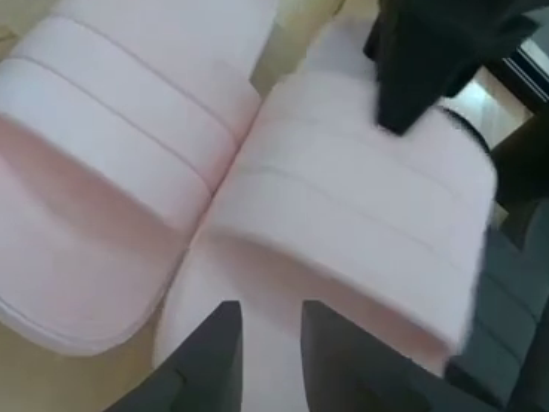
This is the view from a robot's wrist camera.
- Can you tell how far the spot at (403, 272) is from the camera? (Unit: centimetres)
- 14 cm
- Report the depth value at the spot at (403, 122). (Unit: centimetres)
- 15 cm
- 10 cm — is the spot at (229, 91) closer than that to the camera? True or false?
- false
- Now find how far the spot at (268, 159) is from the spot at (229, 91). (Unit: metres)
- 0.04 m
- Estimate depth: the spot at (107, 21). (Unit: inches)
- 7 in
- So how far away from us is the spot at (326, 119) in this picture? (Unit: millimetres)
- 154 mm
